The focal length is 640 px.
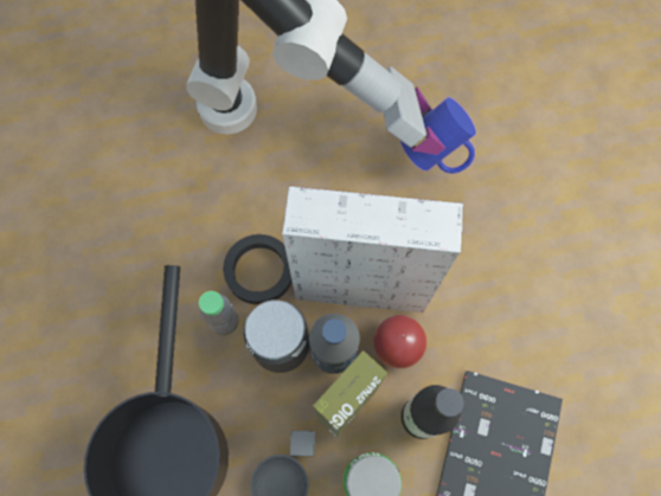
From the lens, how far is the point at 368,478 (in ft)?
2.511

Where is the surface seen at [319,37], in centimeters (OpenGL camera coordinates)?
(-1.4, 25.3, -76.8)

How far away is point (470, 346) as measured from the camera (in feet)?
3.103

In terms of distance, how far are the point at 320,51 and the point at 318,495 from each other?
0.588m

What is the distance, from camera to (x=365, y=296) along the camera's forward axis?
0.906 m

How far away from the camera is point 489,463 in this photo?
880 millimetres

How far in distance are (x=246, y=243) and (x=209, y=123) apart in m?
0.217

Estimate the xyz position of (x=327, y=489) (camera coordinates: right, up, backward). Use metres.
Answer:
(-0.004, -0.334, -0.882)

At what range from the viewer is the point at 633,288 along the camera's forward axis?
3.196 ft

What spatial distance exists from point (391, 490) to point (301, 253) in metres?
0.303

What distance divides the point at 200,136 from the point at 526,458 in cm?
70.4

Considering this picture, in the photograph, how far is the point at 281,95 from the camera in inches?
42.70

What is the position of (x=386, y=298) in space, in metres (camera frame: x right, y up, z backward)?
(0.080, -0.072, -0.906)

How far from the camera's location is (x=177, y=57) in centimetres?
110.9

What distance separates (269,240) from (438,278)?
0.298 metres

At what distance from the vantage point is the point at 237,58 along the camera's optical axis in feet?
3.150

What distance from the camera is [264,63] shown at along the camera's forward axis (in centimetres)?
110.5
